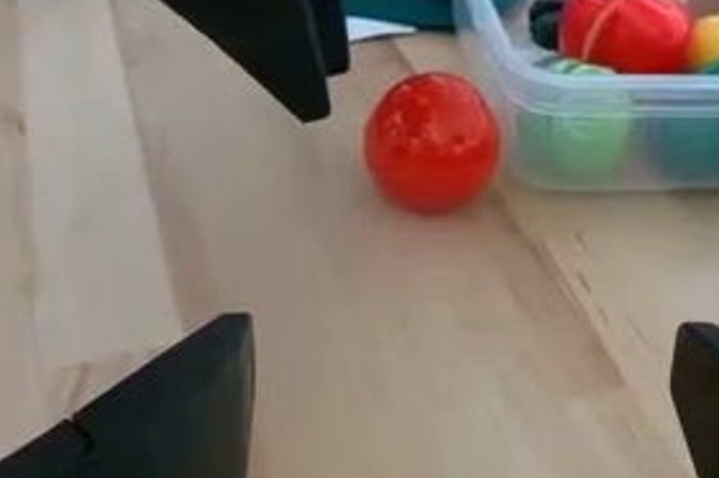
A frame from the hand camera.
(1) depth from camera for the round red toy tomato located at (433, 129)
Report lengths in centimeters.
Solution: 32.1 cm or so.
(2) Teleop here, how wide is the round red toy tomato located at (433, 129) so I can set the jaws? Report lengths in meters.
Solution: roughly 0.052 m
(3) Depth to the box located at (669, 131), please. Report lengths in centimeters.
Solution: It's about 32.6 cm away.
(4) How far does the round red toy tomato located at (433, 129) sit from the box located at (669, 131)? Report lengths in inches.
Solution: Roughly 3.6 in in a straight line.
